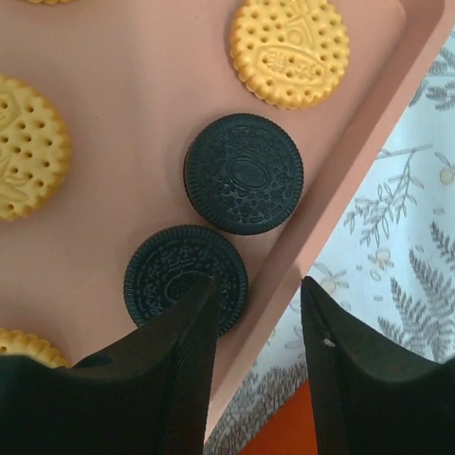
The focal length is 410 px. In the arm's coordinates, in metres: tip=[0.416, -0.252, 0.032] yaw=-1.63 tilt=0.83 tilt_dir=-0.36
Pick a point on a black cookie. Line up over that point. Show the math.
Black cookie: at (243, 165)
Spot straight below the gripper: (254, 278)
Error right in the image ≈ -0.007 m
Error up in the image ≈ 0.043 m
Image right, in the arm's axes = (cos(yaw), sin(yaw)) = (cos(-1.63), sin(-1.63)) = (-0.059, -0.998)
Image up, in the arm's axes = (-sin(yaw), cos(yaw)) = (0.998, -0.059)
Move = error right × image right + error up × image up = -0.007 × (-0.059, -0.998) + 0.043 × (0.998, -0.059) = (0.043, 0.004) m
Goal = tip + move = (0.416, -0.252) + (0.043, 0.004) = (0.459, -0.248) m
Distance to move = √(0.043² + 0.004²) = 0.043 m
Lined up before moving (within 0.02 m)? 0.043 ≥ 0.02, so no
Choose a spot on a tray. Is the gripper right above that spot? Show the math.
Tray: at (123, 59)
Spot straight below the gripper: (254, 278)
Error right in the image ≈ -0.046 m
Error up in the image ≈ 0.080 m
Image right, in the arm's axes = (cos(yaw), sin(yaw)) = (cos(-1.63), sin(-1.63)) = (-0.059, -0.998)
Image up, in the arm's axes = (-sin(yaw), cos(yaw)) = (0.998, -0.059)
Move = error right × image right + error up × image up = -0.046 × (-0.059, -0.998) + 0.080 × (0.998, -0.059) = (0.083, 0.041) m
Goal = tip + move = (0.416, -0.252) + (0.083, 0.041) = (0.499, -0.211) m
Distance to move = √(0.083² + 0.041²) = 0.093 m
Lined up (within 0.02 m)? 0.093 ≥ 0.02, so no
